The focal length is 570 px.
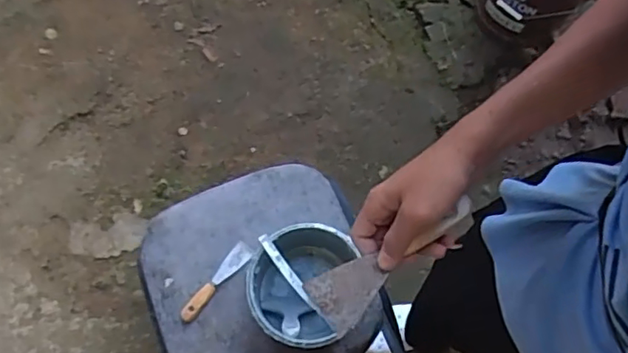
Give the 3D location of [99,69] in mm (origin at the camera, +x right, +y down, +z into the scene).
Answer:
(-624, -312, 1659)

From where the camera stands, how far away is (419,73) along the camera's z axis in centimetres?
163.4

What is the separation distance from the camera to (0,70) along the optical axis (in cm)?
161.3

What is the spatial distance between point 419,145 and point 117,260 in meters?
0.87

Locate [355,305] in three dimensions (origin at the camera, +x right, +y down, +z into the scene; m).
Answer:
(0.038, 0.116, 0.513)

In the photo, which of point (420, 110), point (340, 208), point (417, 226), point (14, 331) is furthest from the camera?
point (420, 110)

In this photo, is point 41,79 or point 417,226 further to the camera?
point 41,79

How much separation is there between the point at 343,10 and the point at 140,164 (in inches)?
29.20

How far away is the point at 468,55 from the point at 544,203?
1.18m

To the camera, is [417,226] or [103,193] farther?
[103,193]

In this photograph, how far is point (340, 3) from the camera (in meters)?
1.71

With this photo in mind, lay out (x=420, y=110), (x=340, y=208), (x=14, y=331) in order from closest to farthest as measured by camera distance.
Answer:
(x=340, y=208), (x=14, y=331), (x=420, y=110)

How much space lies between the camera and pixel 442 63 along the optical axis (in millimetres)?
1639

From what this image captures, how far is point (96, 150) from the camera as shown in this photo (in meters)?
1.57

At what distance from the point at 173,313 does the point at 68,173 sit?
0.71m

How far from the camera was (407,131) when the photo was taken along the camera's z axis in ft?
5.27

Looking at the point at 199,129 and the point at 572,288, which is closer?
the point at 572,288

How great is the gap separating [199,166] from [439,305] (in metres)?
0.73

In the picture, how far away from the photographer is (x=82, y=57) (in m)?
1.67

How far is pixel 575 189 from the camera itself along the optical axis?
1.774 ft

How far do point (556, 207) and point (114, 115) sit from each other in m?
1.36

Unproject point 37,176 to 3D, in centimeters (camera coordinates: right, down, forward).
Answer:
(-74.8, -0.1, 154.2)

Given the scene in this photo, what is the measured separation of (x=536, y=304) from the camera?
1.758 ft
